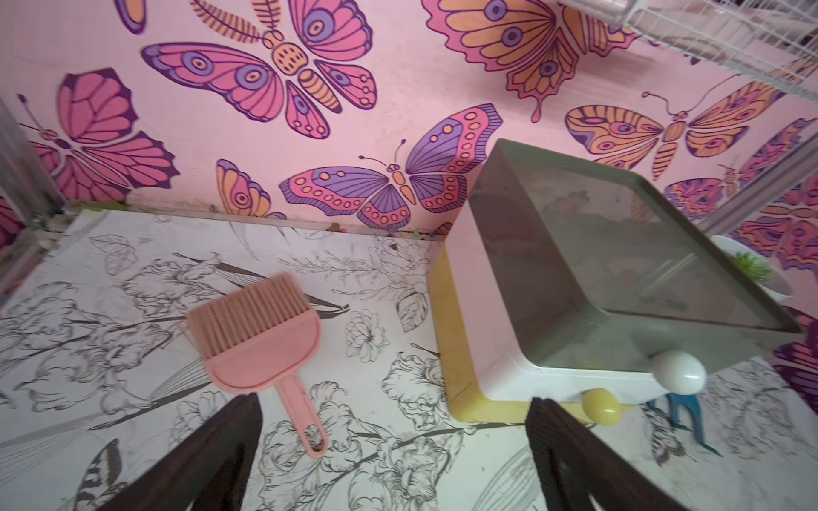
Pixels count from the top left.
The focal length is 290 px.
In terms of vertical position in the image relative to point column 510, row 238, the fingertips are further down.
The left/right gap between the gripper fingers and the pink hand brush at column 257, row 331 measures 15.4 centimetres to the left.
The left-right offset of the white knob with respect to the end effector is 20.0 centimetres to the right.
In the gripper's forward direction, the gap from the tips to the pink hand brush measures 18.4 centimetres.
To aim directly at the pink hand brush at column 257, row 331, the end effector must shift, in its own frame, down.
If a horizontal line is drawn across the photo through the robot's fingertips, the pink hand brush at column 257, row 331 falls above it.
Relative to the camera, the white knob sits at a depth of 20.1 centimetres.
